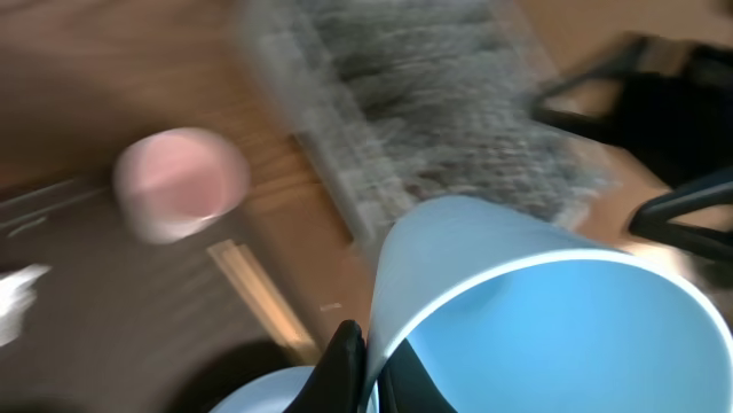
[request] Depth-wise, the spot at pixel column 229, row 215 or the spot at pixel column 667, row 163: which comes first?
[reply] The spot at pixel column 667, row 163.
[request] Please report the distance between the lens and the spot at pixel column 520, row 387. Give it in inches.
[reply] 4.7 inches.
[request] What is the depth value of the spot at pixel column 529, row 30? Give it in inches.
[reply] 31.9 inches.
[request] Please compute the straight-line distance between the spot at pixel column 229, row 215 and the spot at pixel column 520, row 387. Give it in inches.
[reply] 12.6 inches.
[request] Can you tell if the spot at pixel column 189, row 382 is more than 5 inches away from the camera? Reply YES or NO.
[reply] YES.
